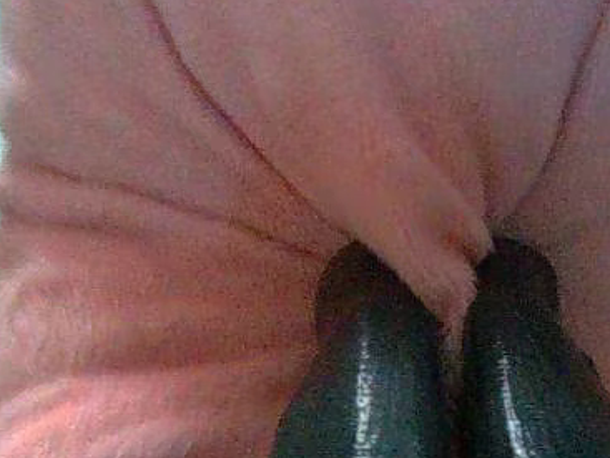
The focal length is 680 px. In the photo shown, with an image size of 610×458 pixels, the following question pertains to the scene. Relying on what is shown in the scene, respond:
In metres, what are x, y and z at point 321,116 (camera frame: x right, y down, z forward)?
(0.002, -0.014, 0.084)

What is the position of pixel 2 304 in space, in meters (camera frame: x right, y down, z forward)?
(-0.047, 0.012, 0.112)

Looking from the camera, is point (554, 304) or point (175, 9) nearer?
point (554, 304)

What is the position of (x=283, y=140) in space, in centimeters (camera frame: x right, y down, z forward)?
(-0.3, -1.2, 9.0)

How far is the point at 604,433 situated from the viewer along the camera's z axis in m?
0.058

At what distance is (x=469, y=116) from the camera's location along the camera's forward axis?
0.264 ft

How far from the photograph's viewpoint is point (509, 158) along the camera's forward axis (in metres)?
0.084

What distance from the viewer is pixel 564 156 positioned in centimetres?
8.7

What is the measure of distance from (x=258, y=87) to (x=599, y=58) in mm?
43

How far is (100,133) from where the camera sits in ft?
0.353

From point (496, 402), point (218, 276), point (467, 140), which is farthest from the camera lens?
point (218, 276)

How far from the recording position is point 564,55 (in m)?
0.080

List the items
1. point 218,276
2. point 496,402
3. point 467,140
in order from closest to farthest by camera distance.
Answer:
point 496,402 → point 467,140 → point 218,276

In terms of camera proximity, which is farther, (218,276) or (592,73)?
(218,276)

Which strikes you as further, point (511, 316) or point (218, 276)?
point (218, 276)

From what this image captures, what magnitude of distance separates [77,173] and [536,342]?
77mm

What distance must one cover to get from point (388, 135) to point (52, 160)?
2.36 inches

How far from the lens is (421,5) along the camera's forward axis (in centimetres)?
7.8

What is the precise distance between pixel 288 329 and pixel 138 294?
2.2 centimetres

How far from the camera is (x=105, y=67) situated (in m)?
0.105

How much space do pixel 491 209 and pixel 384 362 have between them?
0.031 metres

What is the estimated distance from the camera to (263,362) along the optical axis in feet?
0.321

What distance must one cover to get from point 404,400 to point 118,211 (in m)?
0.061
